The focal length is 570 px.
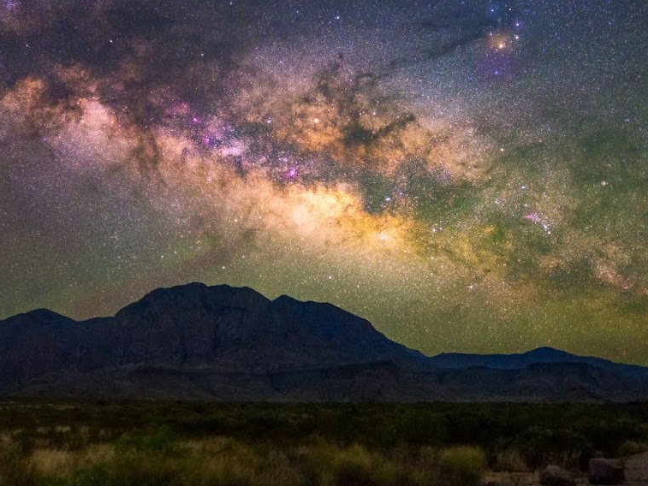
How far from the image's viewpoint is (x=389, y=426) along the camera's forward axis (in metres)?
25.4

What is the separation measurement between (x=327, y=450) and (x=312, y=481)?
4065 millimetres

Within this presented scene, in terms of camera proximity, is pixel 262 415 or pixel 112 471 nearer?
pixel 112 471

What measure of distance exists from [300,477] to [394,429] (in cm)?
1254

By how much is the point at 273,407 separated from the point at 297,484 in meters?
57.2

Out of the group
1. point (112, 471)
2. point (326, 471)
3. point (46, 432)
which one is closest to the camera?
point (112, 471)

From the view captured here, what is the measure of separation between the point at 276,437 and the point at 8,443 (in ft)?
35.7

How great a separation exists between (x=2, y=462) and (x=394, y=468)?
10.5m

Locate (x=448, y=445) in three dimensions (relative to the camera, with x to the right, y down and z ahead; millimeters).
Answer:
(3863, 7156, 22033)

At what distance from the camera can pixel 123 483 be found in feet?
30.8

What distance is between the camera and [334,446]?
17.9 metres

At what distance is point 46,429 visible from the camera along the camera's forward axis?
2945cm

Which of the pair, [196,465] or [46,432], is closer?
[196,465]

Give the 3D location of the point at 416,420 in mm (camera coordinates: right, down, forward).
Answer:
(3488, 7864, 27128)

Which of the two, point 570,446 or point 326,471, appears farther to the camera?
point 570,446

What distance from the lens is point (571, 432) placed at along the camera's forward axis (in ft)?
85.8

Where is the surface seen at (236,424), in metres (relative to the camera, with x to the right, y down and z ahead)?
(-4.64, 9.05, 28.14)

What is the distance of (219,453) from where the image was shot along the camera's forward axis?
15047 mm

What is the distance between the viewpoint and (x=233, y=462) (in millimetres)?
12348

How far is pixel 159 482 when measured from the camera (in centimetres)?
995

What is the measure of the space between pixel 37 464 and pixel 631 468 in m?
17.3

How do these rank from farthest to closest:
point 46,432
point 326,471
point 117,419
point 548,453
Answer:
point 117,419
point 46,432
point 548,453
point 326,471

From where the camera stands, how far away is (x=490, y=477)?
18.0m
